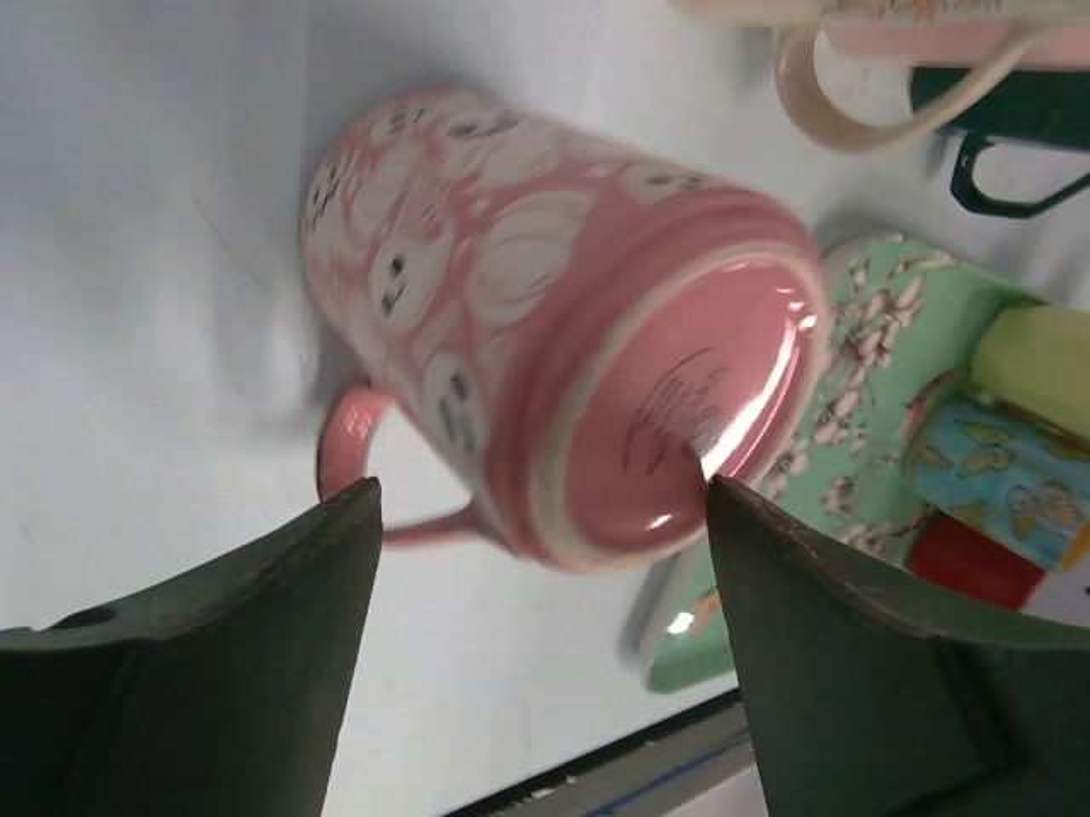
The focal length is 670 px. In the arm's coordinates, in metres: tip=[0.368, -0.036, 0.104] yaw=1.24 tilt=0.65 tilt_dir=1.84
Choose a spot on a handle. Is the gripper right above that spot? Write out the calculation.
Handle: pixel (361, 407)
Spot straight below the gripper: (542, 492)
Offset right in the picture ~ -0.014 m
Offset up in the picture ~ -0.017 m (measured parallel to the ground, though from here the point appears above the landing spot)
Picture right, in the arm's axes = (cos(yaw), sin(yaw)) = (cos(1.24), sin(1.24)) = (0.325, 0.946)
Picture up, in the arm's axes = (-sin(yaw), cos(yaw)) = (-0.946, 0.325)
Move = offset right * picture right + offset up * picture up = -0.014 * (0.325, 0.946) + (-0.017) * (-0.946, 0.325) = (0.012, -0.019) m
Target = tip + move = (0.368, -0.036) + (0.012, -0.019) = (0.380, -0.055) m
Length of the move = sqrt(0.012**2 + (-0.019)**2) = 0.022 m
Lined up (within 0.02 m)? 0.022 >= 0.02, so no
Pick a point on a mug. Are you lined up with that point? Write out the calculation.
Mug: pixel (588, 315)
Spot straight below the gripper: (542, 492)
Offset right in the picture ~ -0.002 m
Offset up in the picture ~ 0.050 m
Picture right, in the arm's axes = (cos(yaw), sin(yaw)) = (cos(1.24), sin(1.24)) = (0.325, 0.946)
Picture up, in the arm's axes = (-sin(yaw), cos(yaw)) = (-0.946, 0.325)
Move = offset right * picture right + offset up * picture up = -0.002 * (0.325, 0.946) + 0.050 * (-0.946, 0.325) = (-0.048, 0.014) m
Target = tip + move = (0.368, -0.036) + (-0.048, 0.014) = (0.320, -0.022) m
Length of the move = sqrt((-0.048)**2 + 0.014**2) = 0.050 m
Lined up (within 0.02 m)? 0.050 >= 0.02, so no
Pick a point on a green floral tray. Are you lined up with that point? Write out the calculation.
Green floral tray: pixel (913, 307)
Spot straight below the gripper: (542, 492)
Offset right in the picture ~ 0.323 m
Offset up in the picture ~ -0.057 m (measured parallel to the ground, though from here the point appears above the landing spot)
Picture right, in the arm's axes = (cos(yaw), sin(yaw)) = (cos(1.24), sin(1.24)) = (0.325, 0.946)
Picture up, in the arm's axes = (-sin(yaw), cos(yaw)) = (-0.946, 0.325)
Move = offset right * picture right + offset up * picture up = 0.323 * (0.325, 0.946) + (-0.057) * (-0.946, 0.325) = (0.159, 0.287) m
Target = tip + move = (0.368, -0.036) + (0.159, 0.287) = (0.527, 0.251) m
Length of the move = sqrt(0.159**2 + 0.287**2) = 0.328 m
Lined up (within 0.02 m)? 0.328 >= 0.02, so no
